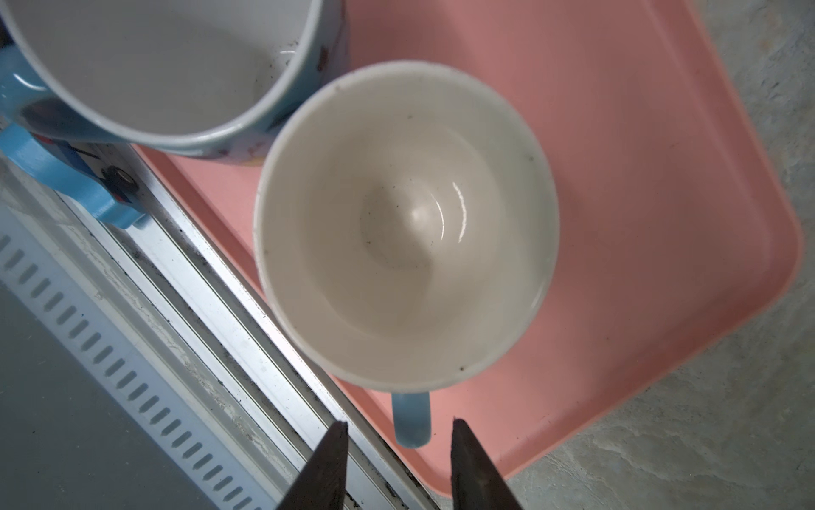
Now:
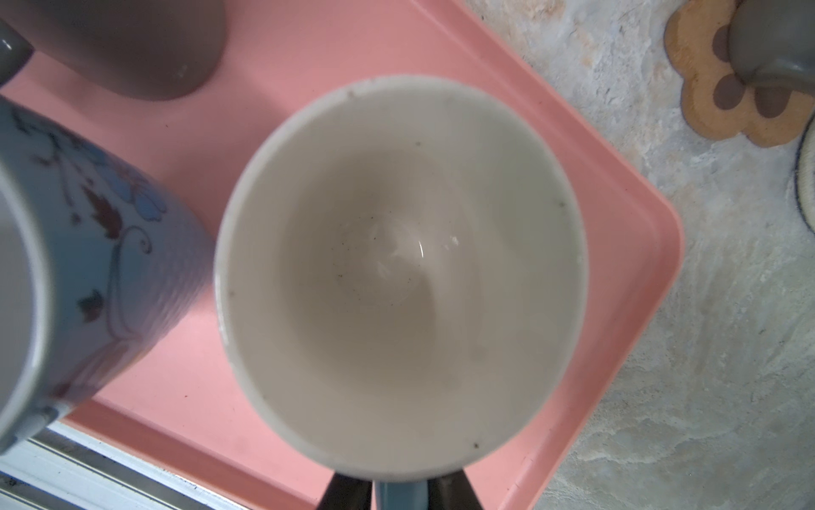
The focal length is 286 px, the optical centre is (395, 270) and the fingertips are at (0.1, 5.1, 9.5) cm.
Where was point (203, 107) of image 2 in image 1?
out of view
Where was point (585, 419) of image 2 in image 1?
[611, 409]
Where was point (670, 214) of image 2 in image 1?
[795, 238]
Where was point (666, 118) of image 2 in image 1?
out of view
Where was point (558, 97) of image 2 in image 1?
[722, 71]
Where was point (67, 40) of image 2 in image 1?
out of view
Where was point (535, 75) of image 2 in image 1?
[704, 39]
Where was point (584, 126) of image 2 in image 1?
[738, 113]
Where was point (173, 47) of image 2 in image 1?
out of view
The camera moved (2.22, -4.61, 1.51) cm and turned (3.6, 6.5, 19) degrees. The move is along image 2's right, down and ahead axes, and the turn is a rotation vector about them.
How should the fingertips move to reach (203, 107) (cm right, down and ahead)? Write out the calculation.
In image 1: out of view, so can't triangulate
Estimated depth ≈ 14.6 cm
Right of the camera ≈ -9.8 cm
Down from the camera ≈ -7.8 cm
Offset = (right, down, depth) - fingertips = (-9.8, -7.8, 14.6) - (0.1, 5.1, 9.5) = (-9.9, -12.9, 5.1) cm
Between the fingers? no
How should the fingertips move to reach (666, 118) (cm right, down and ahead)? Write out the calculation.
In image 1: out of view, so can't triangulate
Estimated depth ≈ 18.8 cm
Right of the camera ≈ 17.9 cm
Down from the camera ≈ -9.4 cm
Offset = (right, down, depth) - fingertips = (17.9, -9.4, 18.8) - (0.1, 5.1, 9.5) = (17.8, -14.5, 9.3) cm
Between the fingers? no
